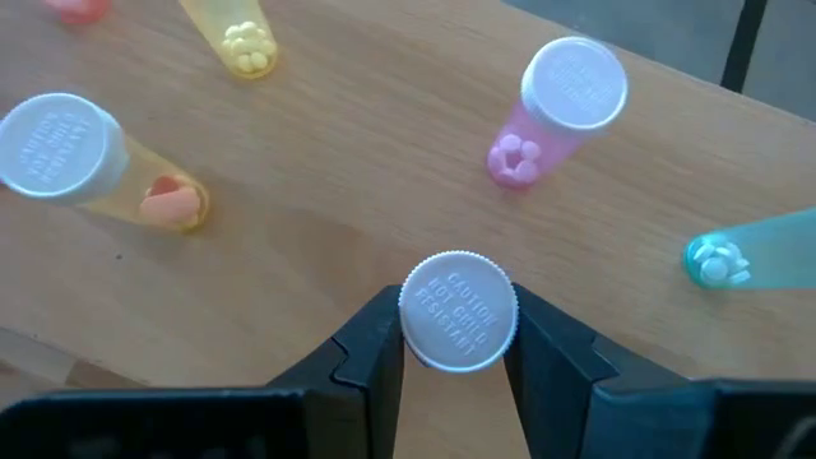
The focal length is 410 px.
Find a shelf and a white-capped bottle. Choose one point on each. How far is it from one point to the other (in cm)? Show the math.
Shelf: at (344, 203), depth ≈ 16.1 cm
White-capped bottle: at (460, 313), depth ≈ 9.1 cm
Gap in the image plane ≈ 4.7 cm
Depth gap = 16.1 - 9.1 = 7.0 cm
Total distance = sqrt(gap in the image plane^2 + depth gap^2) = sqrt(4.7^2 + 7.0^2) = 8.4 cm
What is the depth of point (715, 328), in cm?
16.0
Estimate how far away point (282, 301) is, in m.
0.154
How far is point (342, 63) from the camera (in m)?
0.172
